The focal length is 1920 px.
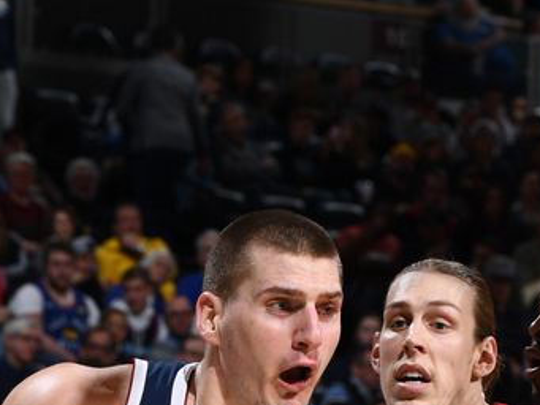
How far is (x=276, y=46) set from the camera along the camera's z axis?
58.2 ft

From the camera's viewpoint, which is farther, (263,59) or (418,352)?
(263,59)

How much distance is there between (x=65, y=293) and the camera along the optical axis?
12.5m

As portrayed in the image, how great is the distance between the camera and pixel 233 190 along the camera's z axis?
50.4ft

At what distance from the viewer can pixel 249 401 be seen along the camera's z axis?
441 centimetres

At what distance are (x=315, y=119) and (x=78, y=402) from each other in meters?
12.5

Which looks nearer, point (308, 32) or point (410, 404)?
point (410, 404)

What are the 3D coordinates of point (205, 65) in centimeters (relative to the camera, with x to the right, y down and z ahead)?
(-56, -119, 1663)

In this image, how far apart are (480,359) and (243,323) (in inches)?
32.9

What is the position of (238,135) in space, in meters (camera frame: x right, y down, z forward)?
(-0.26, -0.54, 15.49)

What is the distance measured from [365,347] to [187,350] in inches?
47.3

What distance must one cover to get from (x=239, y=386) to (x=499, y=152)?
1269 centimetres

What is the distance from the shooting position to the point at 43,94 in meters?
16.4

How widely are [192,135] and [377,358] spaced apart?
10141mm

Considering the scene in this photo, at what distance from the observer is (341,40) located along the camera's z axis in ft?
59.4

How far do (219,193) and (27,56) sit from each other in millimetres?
2581

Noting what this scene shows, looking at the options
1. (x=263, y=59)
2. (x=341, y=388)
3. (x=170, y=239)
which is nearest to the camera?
(x=341, y=388)

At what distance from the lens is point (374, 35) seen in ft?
60.0

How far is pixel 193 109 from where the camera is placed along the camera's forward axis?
15.0 meters

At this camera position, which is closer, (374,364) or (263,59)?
(374,364)

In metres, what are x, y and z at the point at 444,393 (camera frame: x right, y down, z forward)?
(0.43, 0.48, 4.83)

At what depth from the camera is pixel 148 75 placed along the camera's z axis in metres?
14.8

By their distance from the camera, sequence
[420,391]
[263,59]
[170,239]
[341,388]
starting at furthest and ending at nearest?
[263,59] > [170,239] > [341,388] > [420,391]
